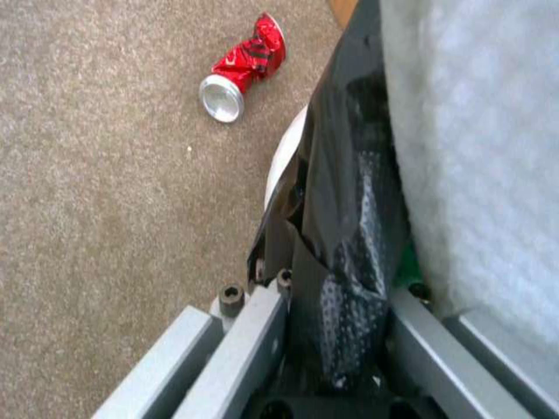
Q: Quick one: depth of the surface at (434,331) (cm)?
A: About 7.4 cm
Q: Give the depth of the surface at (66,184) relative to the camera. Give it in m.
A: About 0.303 m
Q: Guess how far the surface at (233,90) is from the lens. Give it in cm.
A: About 32.3 cm
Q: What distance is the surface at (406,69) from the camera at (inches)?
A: About 2.6 in
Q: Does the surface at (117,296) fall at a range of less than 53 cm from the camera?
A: Yes
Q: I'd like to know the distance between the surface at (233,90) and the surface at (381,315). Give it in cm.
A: About 28.8 cm
